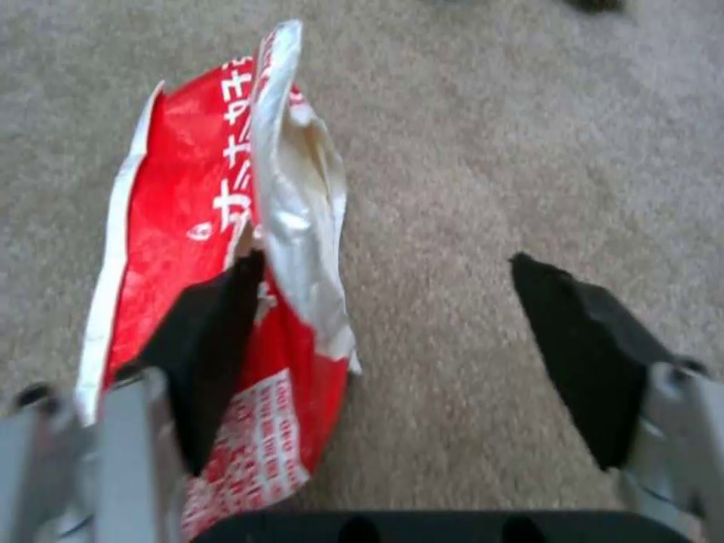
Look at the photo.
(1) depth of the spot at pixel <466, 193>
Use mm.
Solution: 193 millimeters
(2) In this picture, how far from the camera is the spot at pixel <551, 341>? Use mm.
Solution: 110 millimeters
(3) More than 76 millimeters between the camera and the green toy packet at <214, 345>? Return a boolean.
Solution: This image doesn't seem to have a green toy packet in it.
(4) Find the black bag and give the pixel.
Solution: This image doesn't seem to have a black bag in it.
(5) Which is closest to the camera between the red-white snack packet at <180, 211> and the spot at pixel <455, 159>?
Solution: The red-white snack packet at <180, 211>
